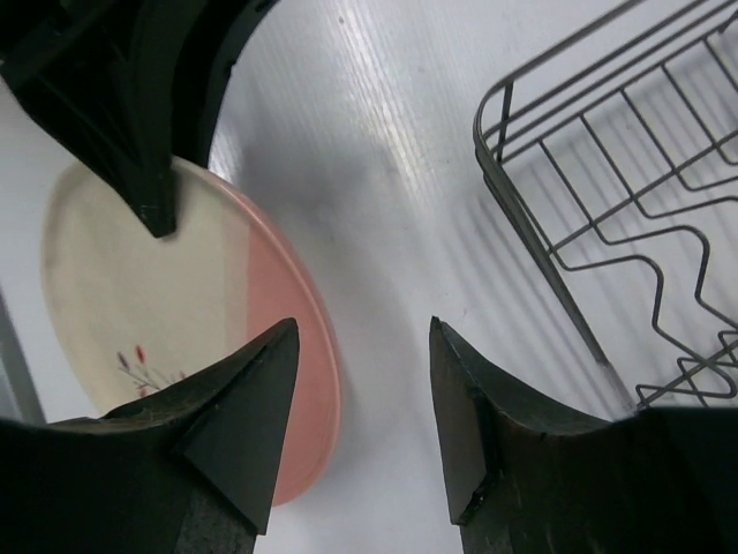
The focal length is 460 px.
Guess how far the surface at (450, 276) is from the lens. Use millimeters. Around 300mm.
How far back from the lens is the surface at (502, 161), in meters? Around 0.297m.
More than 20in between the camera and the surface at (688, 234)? No.
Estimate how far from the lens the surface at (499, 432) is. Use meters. Around 0.062m.
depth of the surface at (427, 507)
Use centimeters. Around 29.8cm.
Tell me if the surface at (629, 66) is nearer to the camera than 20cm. No.
